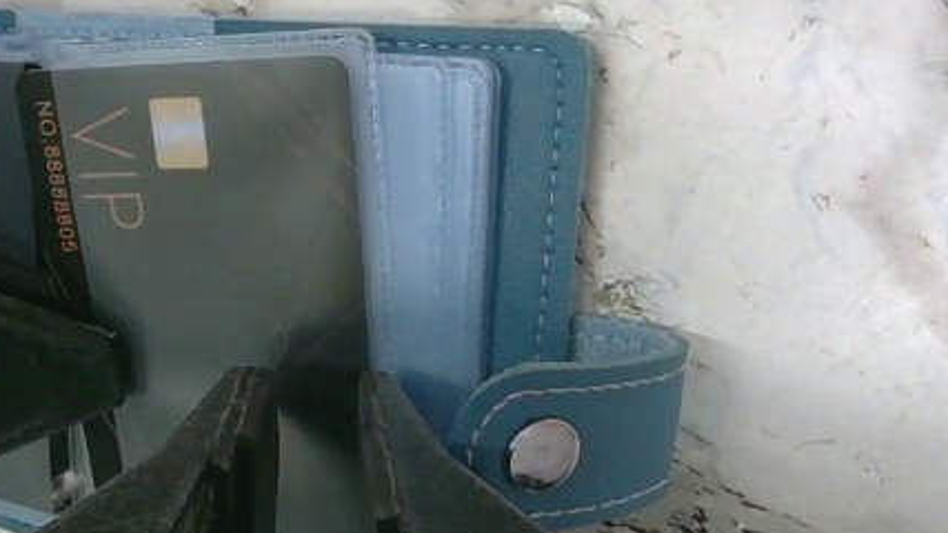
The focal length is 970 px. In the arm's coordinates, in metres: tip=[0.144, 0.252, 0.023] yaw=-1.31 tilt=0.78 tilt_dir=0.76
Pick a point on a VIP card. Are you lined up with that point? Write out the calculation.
VIP card: at (225, 220)
Spot straight below the gripper: (325, 386)
Error right in the picture ≈ -0.015 m
Error up in the picture ≈ 0.026 m
Picture right, in the arm's axes = (cos(yaw), sin(yaw)) = (cos(-1.31), sin(-1.31)) = (0.258, -0.966)
Picture up, in the arm's axes = (-sin(yaw), cos(yaw)) = (0.966, 0.258)
Move = error right × picture right + error up × picture up = -0.015 × (0.258, -0.966) + 0.026 × (0.966, 0.258) = (0.021, 0.021) m
Target = tip + move = (0.144, 0.252) + (0.021, 0.021) = (0.165, 0.273) m
Distance to move = √(0.021² + 0.021²) = 0.030 m
Lined up (within 0.02 m)? 0.030 ≥ 0.02, so no
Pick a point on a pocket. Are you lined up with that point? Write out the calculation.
Pocket: at (291, 47)
Spot straight below the gripper: (325, 386)
Error right in the picture ≈ -0.003 m
Error up in the picture ≈ 0.052 m
Picture right, in the arm's axes = (cos(yaw), sin(yaw)) = (cos(-1.31), sin(-1.31)) = (0.258, -0.966)
Picture up, in the arm's axes = (-sin(yaw), cos(yaw)) = (0.966, 0.258)
Move = error right × picture right + error up × picture up = -0.003 × (0.258, -0.966) + 0.052 × (0.966, 0.258) = (0.049, 0.016) m
Target = tip + move = (0.144, 0.252) + (0.049, 0.016) = (0.193, 0.268) m
Distance to move = √(0.049² + 0.016²) = 0.052 m
Lined up (within 0.02 m)? 0.052 ≥ 0.02, so no
